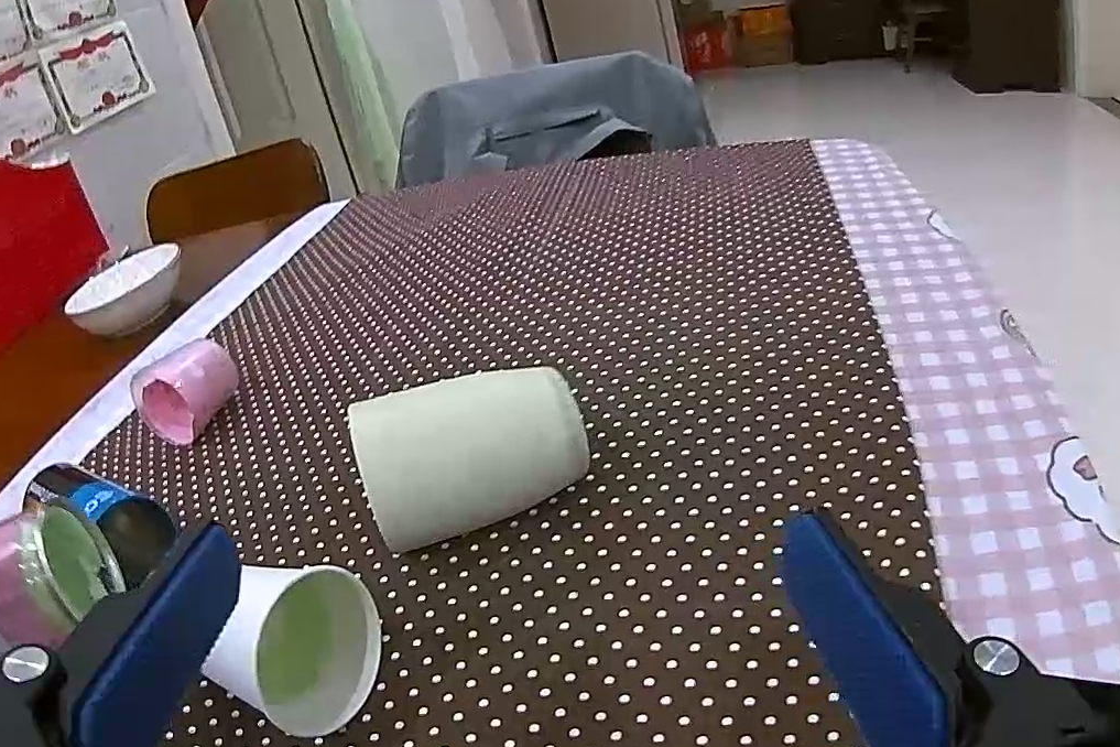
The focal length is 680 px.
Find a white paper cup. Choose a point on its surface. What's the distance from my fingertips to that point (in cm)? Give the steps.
Where the fingertips would meet: at (515, 519), depth ≈ 12.9 cm
White paper cup: at (455, 455), depth ≈ 30.4 cm
Forward = object depth − fingertip depth = 30.4 − 12.9 = 17.5 cm
Right of the fingertips ≈ -2.6 cm
Down from the fingertips ≈ 1.9 cm
Distance = √(forward² + right² + down²) = √(17.5² + (-2.6)² + 1.9²) = 17.8 cm
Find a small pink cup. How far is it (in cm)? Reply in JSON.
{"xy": [180, 390], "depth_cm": 45.1}
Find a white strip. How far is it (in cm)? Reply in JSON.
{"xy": [112, 406], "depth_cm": 56.2}
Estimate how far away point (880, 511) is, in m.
0.27
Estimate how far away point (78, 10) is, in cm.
114.7
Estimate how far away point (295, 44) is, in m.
2.24
